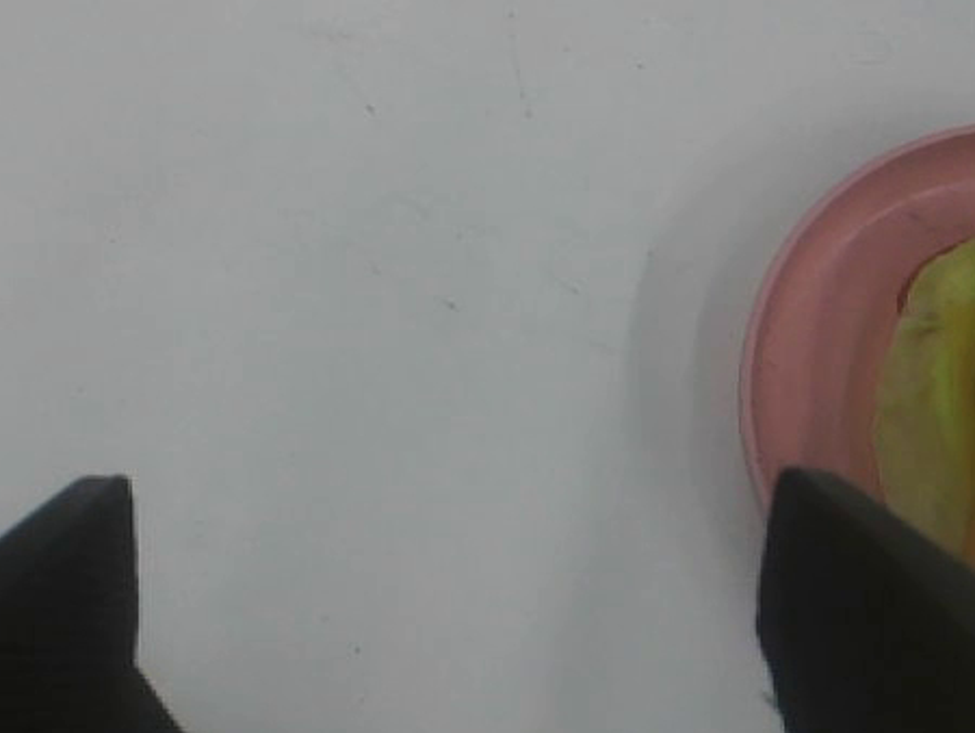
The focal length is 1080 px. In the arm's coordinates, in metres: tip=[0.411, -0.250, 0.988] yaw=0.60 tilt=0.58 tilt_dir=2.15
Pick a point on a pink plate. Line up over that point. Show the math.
Pink plate: at (939, 191)
Where the gripper would land: (422, 519)
Offset right in the picture ≈ 0.179 m
Offset up in the picture ≈ 0.113 m
Picture right, in the arm's axes = (cos(yaw), sin(yaw)) = (cos(0.60), sin(0.60)) = (0.825, 0.565)
Picture up, in the arm's axes = (-sin(yaw), cos(yaw)) = (-0.565, 0.825)
Move = offset right × picture right + offset up × picture up = 0.179 × (0.825, 0.565) + 0.113 × (-0.565, 0.825) = (0.084, 0.194) m
New position = tip + move = (0.411, -0.250) + (0.084, 0.194) = (0.495, -0.056) m
Distance to move = √(0.084² + 0.194²) = 0.211 m
Lined up to begin with (within 0.02 m)? 0.211 ≥ 0.02, so no
